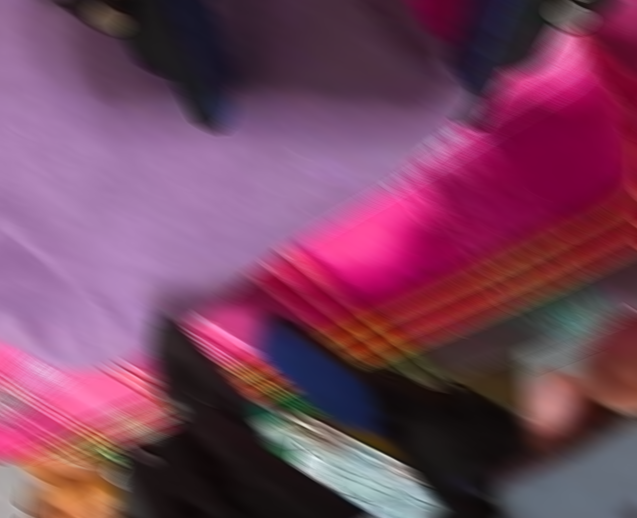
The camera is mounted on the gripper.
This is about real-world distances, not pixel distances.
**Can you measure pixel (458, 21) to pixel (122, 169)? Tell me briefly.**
As the crow flies, pixel (458, 21) to pixel (122, 169) is 9.9 cm.

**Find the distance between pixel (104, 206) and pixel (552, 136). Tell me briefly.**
Pixel (104, 206) and pixel (552, 136) sit about 13.4 cm from each other.

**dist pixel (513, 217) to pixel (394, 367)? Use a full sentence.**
Measured point to point, pixel (513, 217) and pixel (394, 367) are 9.6 cm apart.

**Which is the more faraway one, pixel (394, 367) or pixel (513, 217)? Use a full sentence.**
Of pixel (394, 367) and pixel (513, 217), the camera is farther from pixel (394, 367).

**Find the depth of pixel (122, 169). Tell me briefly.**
Looking through the camera, pixel (122, 169) is about 13.6 cm away.

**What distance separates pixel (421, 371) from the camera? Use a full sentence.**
Relative to the camera, pixel (421, 371) sits at a depth of 21.9 cm.

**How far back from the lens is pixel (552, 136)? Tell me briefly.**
The z-distance from the camera to pixel (552, 136) is 12.9 cm.

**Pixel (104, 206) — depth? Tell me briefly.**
From the lens, pixel (104, 206) is about 14.6 cm away.

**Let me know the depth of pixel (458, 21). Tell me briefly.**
Pixel (458, 21) lies at roughly 11.0 cm from the camera.

